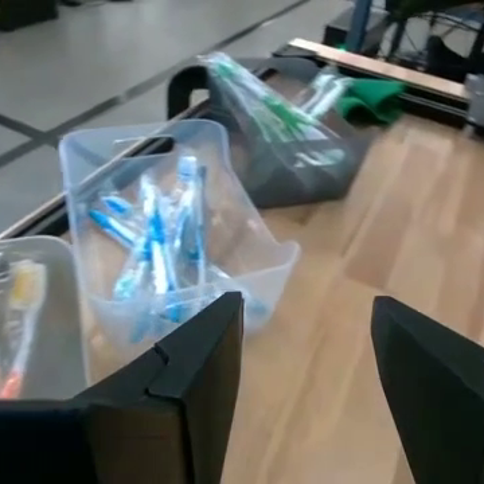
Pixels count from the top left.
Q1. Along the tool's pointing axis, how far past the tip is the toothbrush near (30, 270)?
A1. about 0.139 m

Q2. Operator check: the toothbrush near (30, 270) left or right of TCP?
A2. left

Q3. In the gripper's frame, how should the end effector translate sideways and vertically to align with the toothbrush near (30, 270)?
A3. left by 0.153 m, down by 0.047 m

